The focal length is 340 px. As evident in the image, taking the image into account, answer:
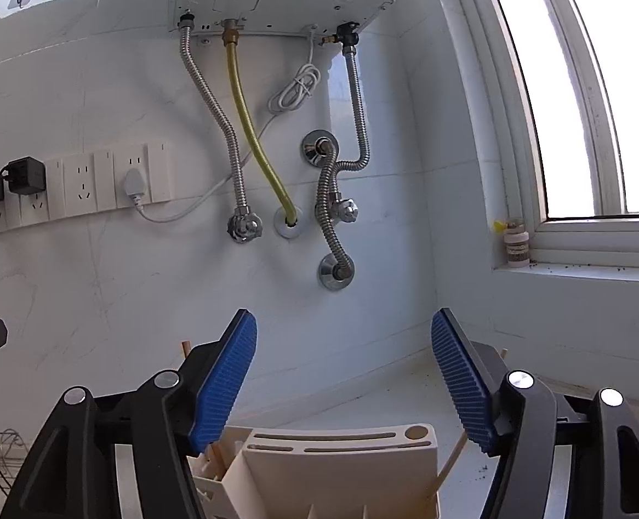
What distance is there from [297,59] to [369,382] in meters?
0.601

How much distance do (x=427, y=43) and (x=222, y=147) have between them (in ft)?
1.405

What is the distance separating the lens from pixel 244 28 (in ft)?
1.393

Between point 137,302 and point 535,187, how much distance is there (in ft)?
2.177

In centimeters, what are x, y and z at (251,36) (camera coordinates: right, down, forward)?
(-12.1, -37.1, 47.2)

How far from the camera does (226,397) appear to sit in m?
0.088

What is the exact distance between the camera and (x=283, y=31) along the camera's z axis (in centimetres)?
47.4

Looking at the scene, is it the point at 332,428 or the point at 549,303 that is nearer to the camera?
the point at 549,303

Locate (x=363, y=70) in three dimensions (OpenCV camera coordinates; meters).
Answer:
(0.080, -0.356, 0.563)

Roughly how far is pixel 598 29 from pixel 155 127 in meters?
0.738

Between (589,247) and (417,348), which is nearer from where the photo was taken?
(589,247)

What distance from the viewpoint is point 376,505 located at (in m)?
0.227

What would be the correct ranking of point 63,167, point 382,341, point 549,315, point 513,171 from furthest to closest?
1. point 382,341
2. point 513,171
3. point 549,315
4. point 63,167

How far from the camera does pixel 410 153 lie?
616 mm

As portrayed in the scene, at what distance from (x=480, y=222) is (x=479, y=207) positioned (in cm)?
2.5

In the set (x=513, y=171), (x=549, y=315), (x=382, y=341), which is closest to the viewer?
(x=549, y=315)

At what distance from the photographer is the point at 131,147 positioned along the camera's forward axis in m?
0.419

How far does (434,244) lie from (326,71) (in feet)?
1.279

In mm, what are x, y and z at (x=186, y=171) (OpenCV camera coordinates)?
(-199, -126, 461)

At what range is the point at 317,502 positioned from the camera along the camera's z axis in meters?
0.237

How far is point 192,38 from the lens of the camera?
0.438 metres

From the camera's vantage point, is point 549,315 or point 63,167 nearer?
point 63,167

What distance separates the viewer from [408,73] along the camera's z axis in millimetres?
594
